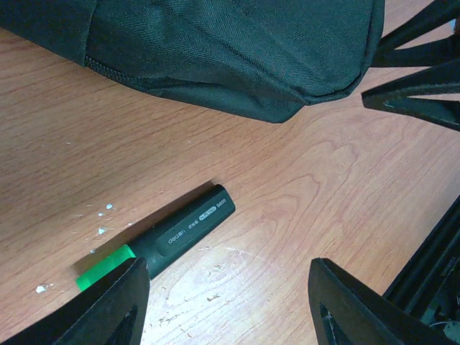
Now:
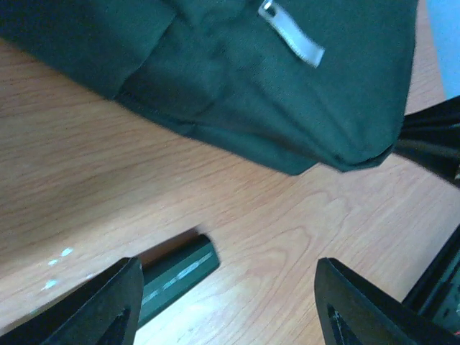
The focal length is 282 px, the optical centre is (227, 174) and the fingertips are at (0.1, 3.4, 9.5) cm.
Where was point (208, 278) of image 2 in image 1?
[227, 221]
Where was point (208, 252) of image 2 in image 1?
[223, 198]
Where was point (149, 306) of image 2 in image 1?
[178, 243]
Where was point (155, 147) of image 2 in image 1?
[166, 118]
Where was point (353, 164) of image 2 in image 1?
[318, 96]
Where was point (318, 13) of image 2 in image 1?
out of view
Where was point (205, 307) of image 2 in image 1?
[228, 247]
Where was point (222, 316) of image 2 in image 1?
[244, 255]
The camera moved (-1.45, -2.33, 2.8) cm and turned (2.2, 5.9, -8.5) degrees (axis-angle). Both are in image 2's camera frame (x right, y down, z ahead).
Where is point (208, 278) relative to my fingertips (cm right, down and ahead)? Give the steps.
Same point in image 1: (227, 221)
Lens distortion: small
With the camera's turn undone = (227, 221) rotated by (-2.2, -5.9, 8.5) degrees = (190, 230)
Disparity in y = 230 - 278 = -48 px
Pixels from centre = 230 - 174 = 56 px
Depth = (focal length * move down - pixels from centre * move ahead) / disparity = (282 * (-2.33) - 56 * 2.8) / (-48) = (-657.06 - 156.8) / (-48) = -813.86 / (-48) = 17.0 cm
Right of the camera = (x - centre x) * depth / focal length = (208 - 227) * 17.0 / 282 = -1.1 cm
Down from the camera = (y - centre y) * depth / focal length = (278 - 174) * 17.0 / 282 = 6.3 cm
From the fingertips = (right, down, depth) - fingertips = (-1.1, 6.3, 17.0) - (0.1, 3.4, 9.5) = (-1.2, 2.9, 7.5) cm
Between the fingers? no
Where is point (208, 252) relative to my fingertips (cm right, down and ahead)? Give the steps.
Same point in image 1: (223, 198)
Lens distortion: small
With the camera's turn undone = (223, 198) rotated by (-2.2, -5.9, 8.5) degrees = (189, 206)
Disparity in y = 206 - 252 = -46 px
Pixels from centre = 206 - 174 = 32 px
Depth = (focal length * move down - pixels from centre * move ahead) / disparity = (282 * (-2.33) - 32 * 2.8) / (-46) = (-657.06 - 89.6) / (-46) = -746.66 / (-46) = 16.2 cm
Right of the camera = (x - centre x) * depth / focal length = (208 - 227) * 16.2 / 282 = -1.1 cm
Down from the camera = (y - centre y) * depth / focal length = (252 - 174) * 16.2 / 282 = 4.5 cm
From the fingertips = (right, down, depth) - fingertips = (-1.1, 4.5, 16.2) - (0.1, 3.4, 9.5) = (-1.2, 1.1, 6.7) cm
Between the fingers? no
